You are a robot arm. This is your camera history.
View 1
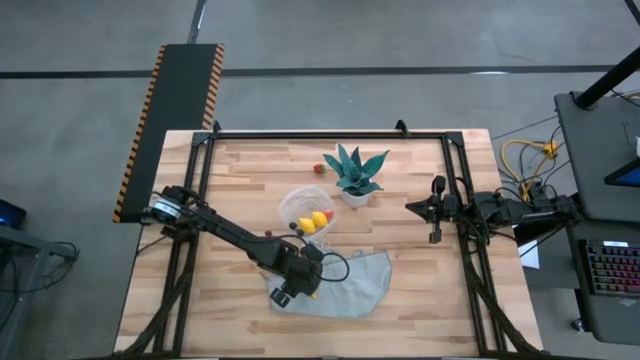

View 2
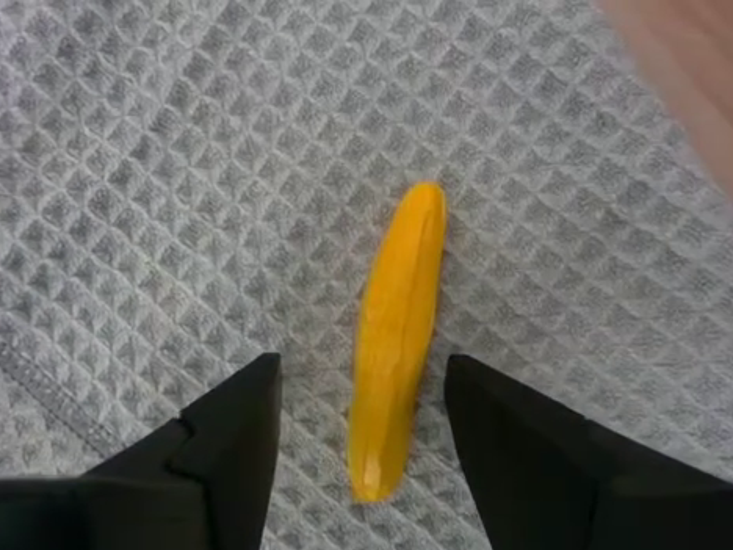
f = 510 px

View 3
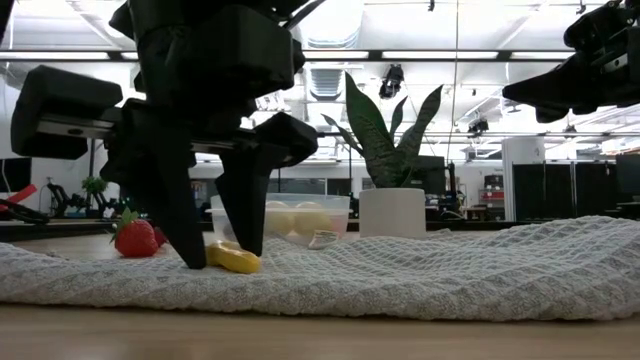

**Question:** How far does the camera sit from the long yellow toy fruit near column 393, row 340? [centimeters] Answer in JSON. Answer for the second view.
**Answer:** {"answer_cm": 10.4}

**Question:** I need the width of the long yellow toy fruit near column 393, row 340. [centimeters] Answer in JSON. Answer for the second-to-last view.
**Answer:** {"answer_cm": 1.5}

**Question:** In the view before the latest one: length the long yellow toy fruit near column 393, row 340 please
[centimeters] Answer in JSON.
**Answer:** {"answer_cm": 6.8}

